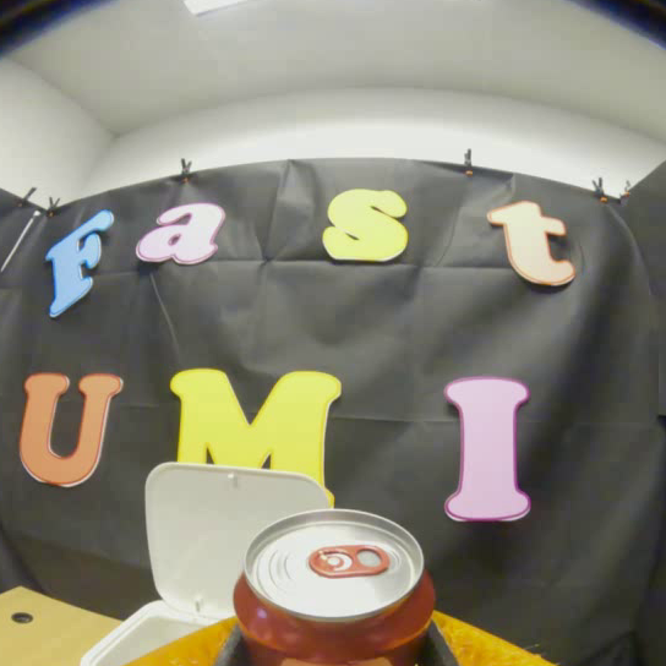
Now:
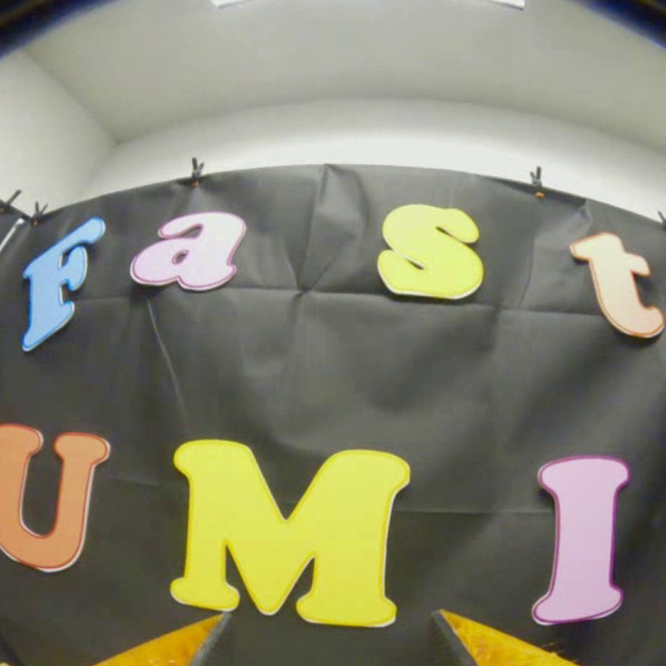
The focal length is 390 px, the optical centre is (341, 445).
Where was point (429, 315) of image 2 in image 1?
[362, 274]
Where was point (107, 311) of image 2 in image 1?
[118, 283]
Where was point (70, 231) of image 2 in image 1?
[83, 222]
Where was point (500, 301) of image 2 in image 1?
[422, 261]
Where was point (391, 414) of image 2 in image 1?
[330, 346]
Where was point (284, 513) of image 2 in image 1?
[249, 419]
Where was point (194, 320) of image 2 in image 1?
[185, 285]
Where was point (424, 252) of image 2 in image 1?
[359, 227]
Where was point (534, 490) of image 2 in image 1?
[444, 404]
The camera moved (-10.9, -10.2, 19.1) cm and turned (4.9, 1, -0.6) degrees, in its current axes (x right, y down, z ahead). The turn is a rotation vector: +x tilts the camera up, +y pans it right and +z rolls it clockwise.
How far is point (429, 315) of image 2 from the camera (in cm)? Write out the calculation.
Match in image 1: (362, 274)
Lens distortion: too large to triangulate
Depth ≈ 59.3 cm
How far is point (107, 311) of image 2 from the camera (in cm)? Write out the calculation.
Match in image 1: (118, 283)
Lens distortion: too large to triangulate
Depth ≈ 61.7 cm
